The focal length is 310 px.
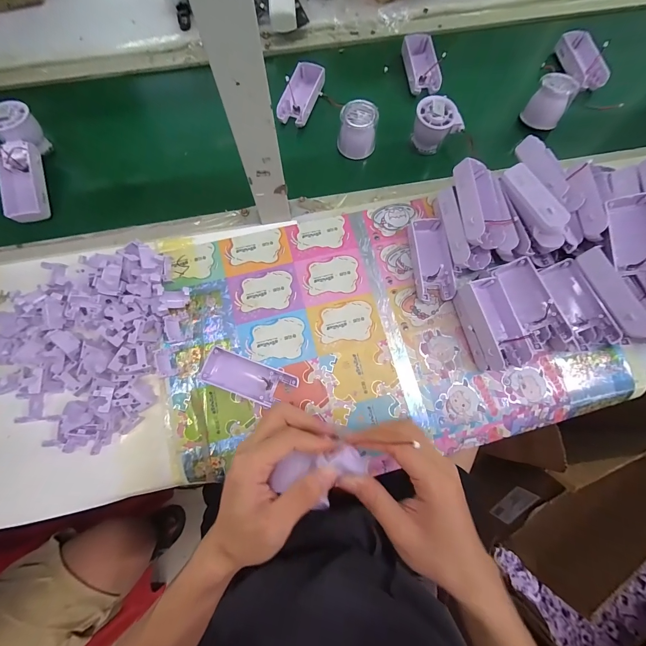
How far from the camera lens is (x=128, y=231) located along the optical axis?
1.415 feet

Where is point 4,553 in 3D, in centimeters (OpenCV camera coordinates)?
(-62.3, 45.1, 60.5)

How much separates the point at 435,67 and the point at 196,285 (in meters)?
0.515

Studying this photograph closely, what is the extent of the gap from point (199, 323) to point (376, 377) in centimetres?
23.4

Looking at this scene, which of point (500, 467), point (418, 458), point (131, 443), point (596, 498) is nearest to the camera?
point (418, 458)

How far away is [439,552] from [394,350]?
0.708ft

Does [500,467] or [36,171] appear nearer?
[36,171]

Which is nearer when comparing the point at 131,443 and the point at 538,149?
the point at 131,443

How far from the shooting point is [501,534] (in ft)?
2.159

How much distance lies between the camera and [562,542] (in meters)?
0.574

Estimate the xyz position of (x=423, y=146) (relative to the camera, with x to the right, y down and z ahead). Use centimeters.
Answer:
(15.8, -27.7, 48.6)

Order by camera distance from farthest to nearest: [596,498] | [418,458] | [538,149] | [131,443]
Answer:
1. [596,498]
2. [538,149]
3. [131,443]
4. [418,458]

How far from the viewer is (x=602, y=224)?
35.5cm

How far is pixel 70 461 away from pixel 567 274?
638 mm

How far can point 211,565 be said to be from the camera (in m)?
0.237

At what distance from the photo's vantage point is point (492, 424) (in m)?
0.382

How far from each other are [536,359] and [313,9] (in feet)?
2.284

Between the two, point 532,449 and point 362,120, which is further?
point 532,449

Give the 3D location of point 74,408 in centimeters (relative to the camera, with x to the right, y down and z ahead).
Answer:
(-28.8, 9.8, 35.8)

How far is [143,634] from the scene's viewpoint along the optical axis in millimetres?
240

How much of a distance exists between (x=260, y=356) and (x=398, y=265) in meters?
0.221

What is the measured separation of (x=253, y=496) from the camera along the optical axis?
0.731 feet

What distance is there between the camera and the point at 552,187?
356mm
